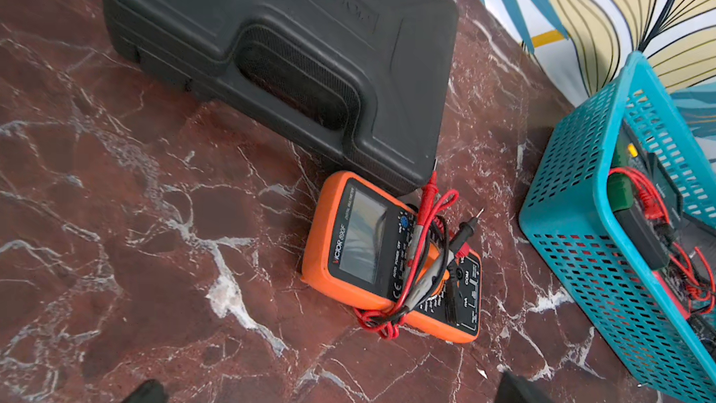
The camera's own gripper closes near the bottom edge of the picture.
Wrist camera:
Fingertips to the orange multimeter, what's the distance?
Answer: It's 15.0cm.
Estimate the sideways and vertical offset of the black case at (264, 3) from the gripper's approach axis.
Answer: Move 4.3cm to the left and 9.2cm up.
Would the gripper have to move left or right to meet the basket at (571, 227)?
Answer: Right!
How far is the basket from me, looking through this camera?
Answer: Approximately 33.2cm.
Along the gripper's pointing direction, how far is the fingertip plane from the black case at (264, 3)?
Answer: 18.0cm more.
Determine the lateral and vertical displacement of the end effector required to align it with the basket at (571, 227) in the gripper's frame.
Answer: The gripper should go 23.0cm to the right and 8.6cm down.
